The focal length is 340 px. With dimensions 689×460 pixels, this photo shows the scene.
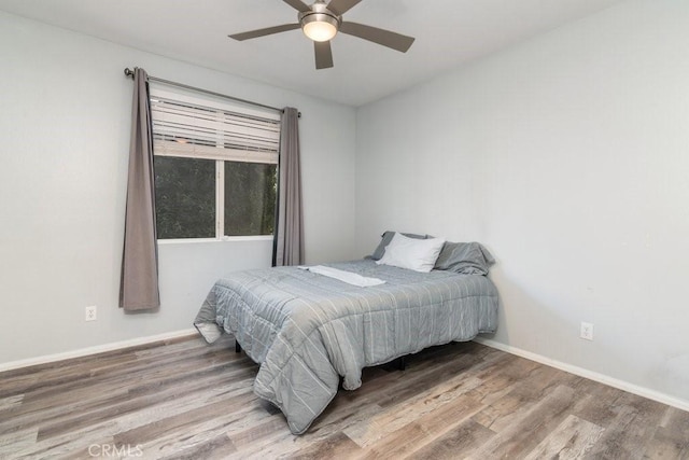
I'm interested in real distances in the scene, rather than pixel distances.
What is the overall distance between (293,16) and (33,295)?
112 inches

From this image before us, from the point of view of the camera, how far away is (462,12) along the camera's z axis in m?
2.36

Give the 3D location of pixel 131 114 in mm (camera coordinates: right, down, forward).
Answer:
(-1799, -975, 2893)

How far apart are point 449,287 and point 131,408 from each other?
7.31 ft

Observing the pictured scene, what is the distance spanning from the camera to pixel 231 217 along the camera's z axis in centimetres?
355

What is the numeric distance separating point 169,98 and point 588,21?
340 cm

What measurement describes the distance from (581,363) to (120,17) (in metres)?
4.21

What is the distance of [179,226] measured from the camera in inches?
127

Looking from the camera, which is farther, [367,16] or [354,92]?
[354,92]

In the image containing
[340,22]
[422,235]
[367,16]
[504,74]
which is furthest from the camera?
[422,235]

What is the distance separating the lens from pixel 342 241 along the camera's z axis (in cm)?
441

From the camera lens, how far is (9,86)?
2.47 m

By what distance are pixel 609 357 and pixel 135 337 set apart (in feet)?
12.2

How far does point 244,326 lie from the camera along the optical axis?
7.57 ft

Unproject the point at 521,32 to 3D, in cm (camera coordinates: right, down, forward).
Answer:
(137, -152, 264)

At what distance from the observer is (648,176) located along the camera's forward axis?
86.7 inches

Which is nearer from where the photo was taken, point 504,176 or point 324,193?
point 504,176

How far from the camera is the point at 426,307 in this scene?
241cm

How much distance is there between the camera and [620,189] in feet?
7.61

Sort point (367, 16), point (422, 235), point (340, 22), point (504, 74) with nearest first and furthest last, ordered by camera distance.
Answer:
point (340, 22), point (367, 16), point (504, 74), point (422, 235)

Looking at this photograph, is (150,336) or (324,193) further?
(324,193)

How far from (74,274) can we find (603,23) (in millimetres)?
4348

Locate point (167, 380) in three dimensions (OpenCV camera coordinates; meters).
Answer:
(-1.22, 1.04, 2.36)
